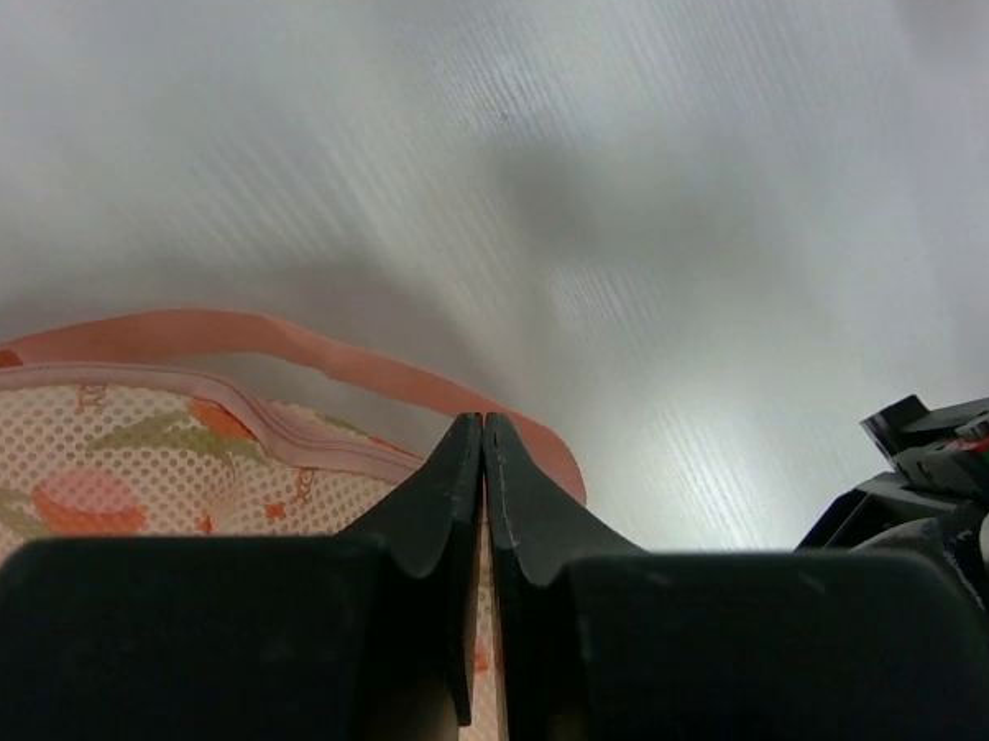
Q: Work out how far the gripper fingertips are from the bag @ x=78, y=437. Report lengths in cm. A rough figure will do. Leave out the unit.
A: 12
